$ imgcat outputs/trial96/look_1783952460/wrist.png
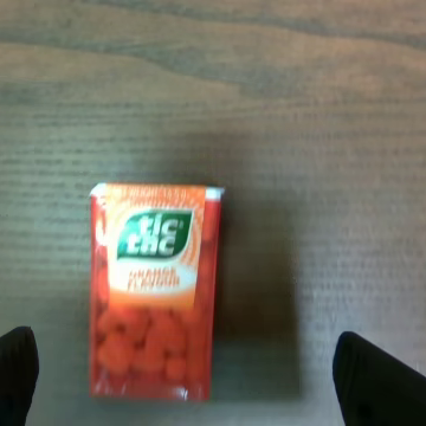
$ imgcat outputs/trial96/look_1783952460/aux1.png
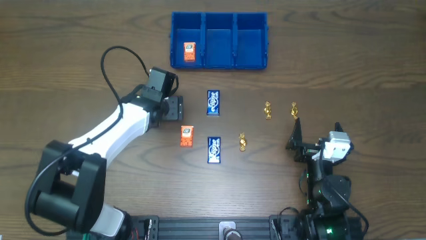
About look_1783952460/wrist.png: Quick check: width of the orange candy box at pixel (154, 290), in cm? Approximately 3.6 cm.
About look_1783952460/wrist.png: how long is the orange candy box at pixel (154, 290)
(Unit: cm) Approximately 6.4 cm.
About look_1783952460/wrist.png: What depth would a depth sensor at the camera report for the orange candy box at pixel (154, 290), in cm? Approximately 11.1 cm.
